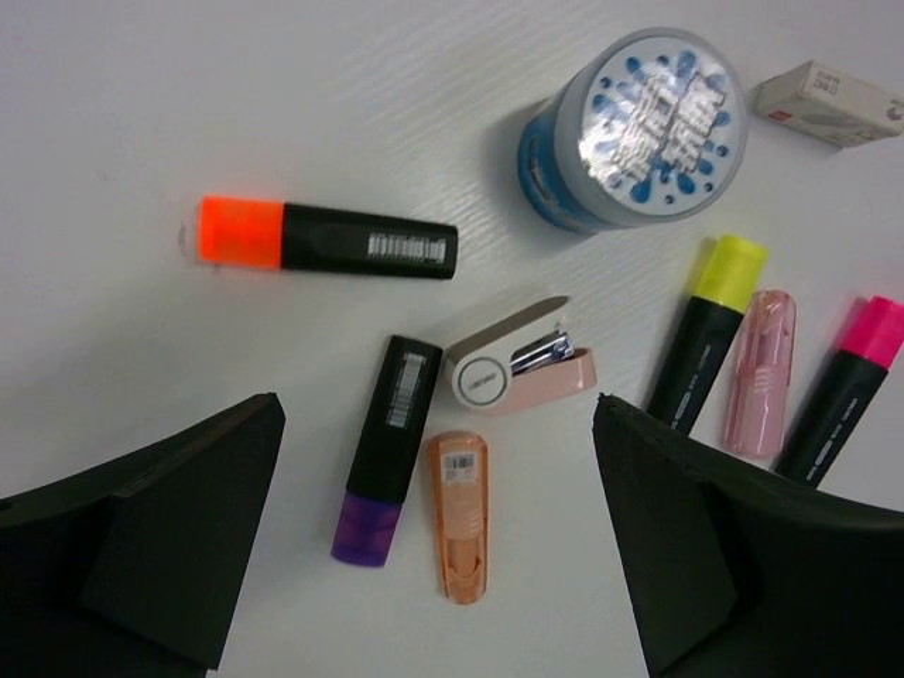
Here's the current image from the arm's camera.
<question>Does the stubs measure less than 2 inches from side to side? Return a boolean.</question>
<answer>true</answer>
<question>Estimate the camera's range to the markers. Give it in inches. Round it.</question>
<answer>about 9 inches</answer>
